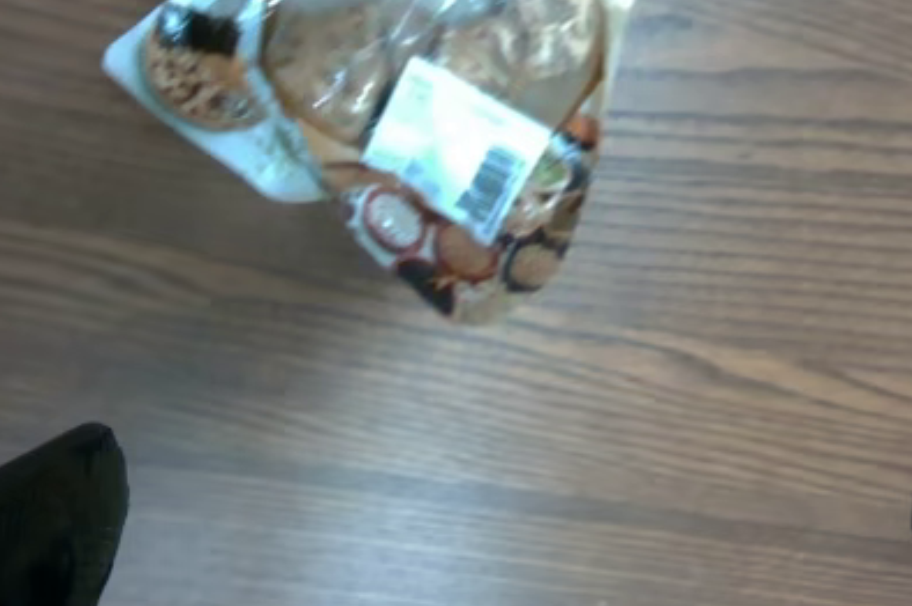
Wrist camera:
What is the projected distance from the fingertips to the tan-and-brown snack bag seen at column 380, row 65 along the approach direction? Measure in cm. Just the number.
14

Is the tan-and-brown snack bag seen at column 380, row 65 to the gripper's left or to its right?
left

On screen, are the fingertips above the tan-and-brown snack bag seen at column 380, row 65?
no

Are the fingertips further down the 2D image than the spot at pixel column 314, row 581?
no

